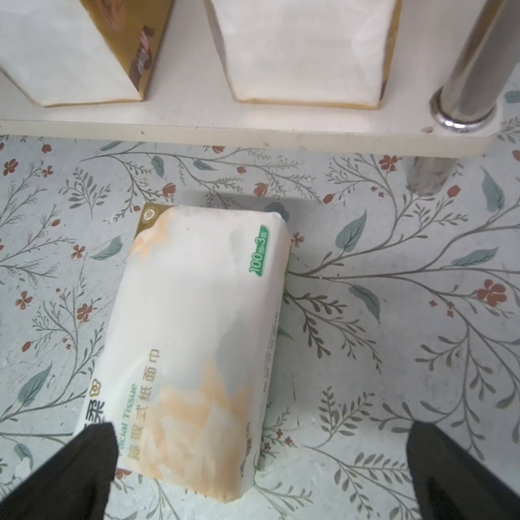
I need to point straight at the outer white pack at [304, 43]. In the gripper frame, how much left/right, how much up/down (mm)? Aligning the claw with the outer white pack at [304, 43] in the end effector's frame takes 19 millimetres right and 108 millimetres up.
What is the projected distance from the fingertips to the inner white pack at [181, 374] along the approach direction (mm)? Estimated 53 millimetres.
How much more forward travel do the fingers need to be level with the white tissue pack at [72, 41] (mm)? 142 millimetres forward.
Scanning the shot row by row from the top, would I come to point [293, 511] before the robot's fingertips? No.
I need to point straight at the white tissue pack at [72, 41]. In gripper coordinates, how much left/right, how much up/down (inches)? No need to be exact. In the tool frame, pointing the fingers straight at the white tissue pack at [72, 41] calls for a shift of 4 inches left and 4 inches up.
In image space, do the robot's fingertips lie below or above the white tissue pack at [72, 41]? The robot's fingertips appear below the white tissue pack at [72, 41] in the picture.
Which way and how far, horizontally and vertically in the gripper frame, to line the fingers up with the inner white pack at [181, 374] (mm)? The sideways and vertical offset from the gripper's axis to the inner white pack at [181, 374] is 40 millimetres left and 26 millimetres down.
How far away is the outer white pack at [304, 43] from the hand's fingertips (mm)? About 158 millimetres from the outer white pack at [304, 43].
